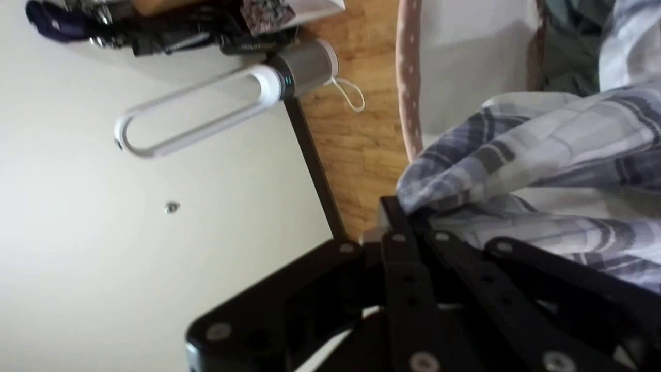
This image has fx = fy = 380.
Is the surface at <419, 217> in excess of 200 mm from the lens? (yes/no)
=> No
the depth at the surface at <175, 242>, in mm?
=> 2098 mm, roughly.
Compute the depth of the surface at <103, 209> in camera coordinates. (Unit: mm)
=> 1873 mm, roughly.
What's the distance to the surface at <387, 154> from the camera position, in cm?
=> The camera is 200.7 cm from the surface at <387, 154>.
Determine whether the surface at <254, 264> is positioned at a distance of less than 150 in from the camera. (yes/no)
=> Yes
